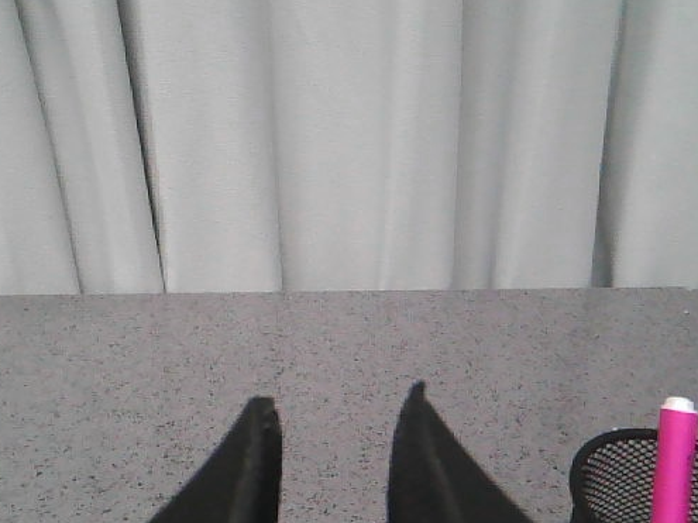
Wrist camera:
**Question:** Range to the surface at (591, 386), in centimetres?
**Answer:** 52.4 centimetres

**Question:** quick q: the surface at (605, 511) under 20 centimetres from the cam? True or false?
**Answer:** false

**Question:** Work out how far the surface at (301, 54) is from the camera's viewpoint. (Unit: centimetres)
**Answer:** 58.4 centimetres

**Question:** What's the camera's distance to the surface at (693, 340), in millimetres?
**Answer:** 586 millimetres

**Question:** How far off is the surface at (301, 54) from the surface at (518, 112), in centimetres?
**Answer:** 19.0 centimetres

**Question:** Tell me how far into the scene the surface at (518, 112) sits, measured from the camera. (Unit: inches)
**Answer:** 23.2 inches

